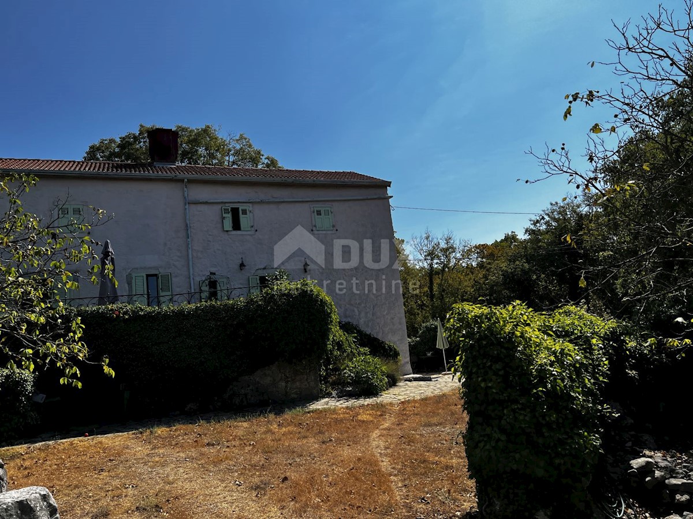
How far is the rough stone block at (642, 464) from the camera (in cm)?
601.2
